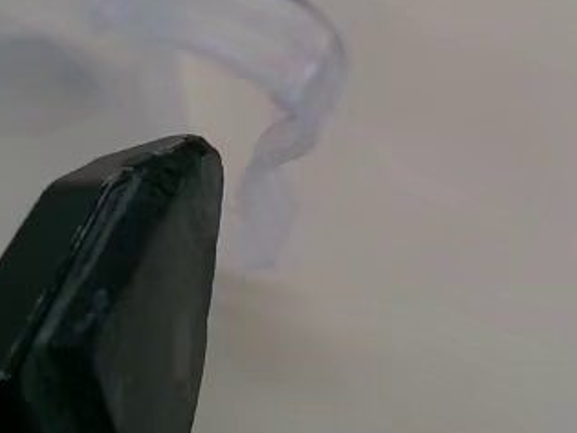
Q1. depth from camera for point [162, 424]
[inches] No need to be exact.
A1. 3 inches

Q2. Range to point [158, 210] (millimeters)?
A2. 76 millimeters

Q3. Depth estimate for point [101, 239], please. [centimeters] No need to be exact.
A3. 7 centimeters

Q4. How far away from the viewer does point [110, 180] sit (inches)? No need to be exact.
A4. 3 inches

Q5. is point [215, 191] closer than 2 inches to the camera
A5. no

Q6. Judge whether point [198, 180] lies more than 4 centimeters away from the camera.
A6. yes

